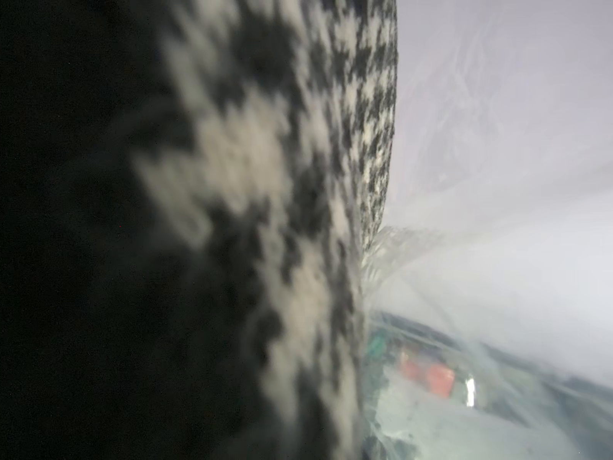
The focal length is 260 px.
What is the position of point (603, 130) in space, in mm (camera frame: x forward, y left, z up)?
(333, -383, 121)

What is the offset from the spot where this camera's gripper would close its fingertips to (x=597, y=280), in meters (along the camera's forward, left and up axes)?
(0.321, -0.467, -0.027)

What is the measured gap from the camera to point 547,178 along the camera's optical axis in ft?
1.26

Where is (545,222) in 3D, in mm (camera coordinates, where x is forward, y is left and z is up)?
(411, -379, 11)

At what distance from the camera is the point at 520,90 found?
1.177 ft

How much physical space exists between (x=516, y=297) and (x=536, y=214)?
176mm

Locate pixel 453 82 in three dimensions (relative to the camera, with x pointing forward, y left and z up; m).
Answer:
(0.388, -0.221, 0.209)

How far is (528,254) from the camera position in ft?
1.47

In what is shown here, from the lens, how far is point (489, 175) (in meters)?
0.42

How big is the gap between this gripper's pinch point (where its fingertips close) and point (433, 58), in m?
0.46

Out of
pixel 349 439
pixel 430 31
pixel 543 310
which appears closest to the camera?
pixel 349 439

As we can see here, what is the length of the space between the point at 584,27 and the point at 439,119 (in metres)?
0.17

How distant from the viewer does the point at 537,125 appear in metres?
0.36

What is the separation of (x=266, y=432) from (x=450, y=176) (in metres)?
0.48

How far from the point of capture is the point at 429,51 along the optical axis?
387 mm

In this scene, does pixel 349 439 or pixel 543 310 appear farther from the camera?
pixel 543 310

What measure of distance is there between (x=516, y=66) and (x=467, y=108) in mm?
68

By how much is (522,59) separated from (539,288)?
0.36 meters

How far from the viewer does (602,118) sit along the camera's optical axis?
32.9 cm

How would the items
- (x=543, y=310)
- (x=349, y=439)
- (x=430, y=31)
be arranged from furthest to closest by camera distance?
1. (x=543, y=310)
2. (x=430, y=31)
3. (x=349, y=439)

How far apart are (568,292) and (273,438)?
0.60 m

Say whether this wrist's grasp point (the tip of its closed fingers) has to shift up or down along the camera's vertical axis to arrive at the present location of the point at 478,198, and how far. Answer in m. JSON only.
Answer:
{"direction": "up", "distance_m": 0.100}

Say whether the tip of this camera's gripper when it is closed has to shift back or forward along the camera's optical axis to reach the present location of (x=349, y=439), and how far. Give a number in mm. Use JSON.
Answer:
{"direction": "back", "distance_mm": 35}

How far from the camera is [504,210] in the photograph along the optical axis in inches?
16.99

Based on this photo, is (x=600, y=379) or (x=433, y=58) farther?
(x=600, y=379)

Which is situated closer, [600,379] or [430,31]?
[430,31]

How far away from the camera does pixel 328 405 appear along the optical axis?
0.08m
